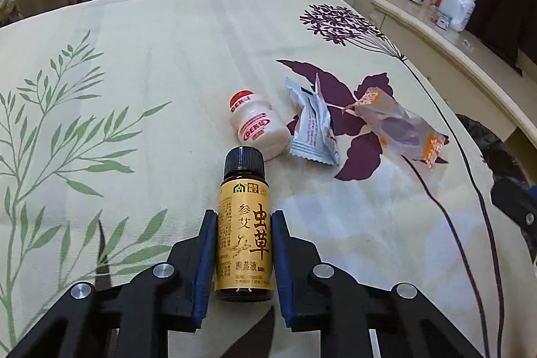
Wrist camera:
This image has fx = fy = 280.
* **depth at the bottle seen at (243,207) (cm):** 11.1
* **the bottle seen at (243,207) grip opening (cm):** 2.1
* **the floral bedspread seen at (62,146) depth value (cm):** 14.5
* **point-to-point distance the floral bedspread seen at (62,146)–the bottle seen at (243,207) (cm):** 12.2
